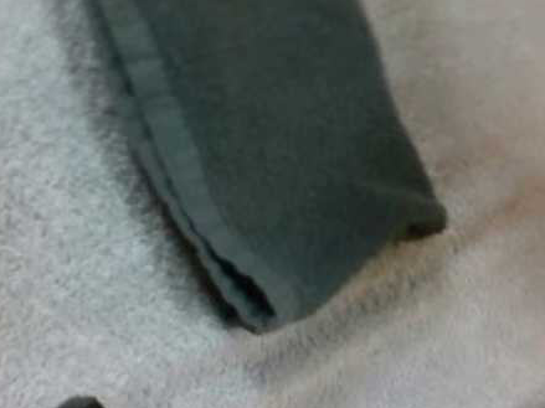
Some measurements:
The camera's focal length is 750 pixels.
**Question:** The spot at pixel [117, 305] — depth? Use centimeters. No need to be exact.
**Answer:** about 27 centimeters

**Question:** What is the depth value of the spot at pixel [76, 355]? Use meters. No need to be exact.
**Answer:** about 0.25 meters

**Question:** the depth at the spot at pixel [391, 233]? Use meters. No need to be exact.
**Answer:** about 0.36 meters

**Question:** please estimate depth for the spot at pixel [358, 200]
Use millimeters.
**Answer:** about 350 millimeters

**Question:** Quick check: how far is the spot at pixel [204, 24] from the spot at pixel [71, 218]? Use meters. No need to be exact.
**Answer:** about 0.10 meters

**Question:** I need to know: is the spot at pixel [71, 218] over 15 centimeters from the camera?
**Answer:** yes

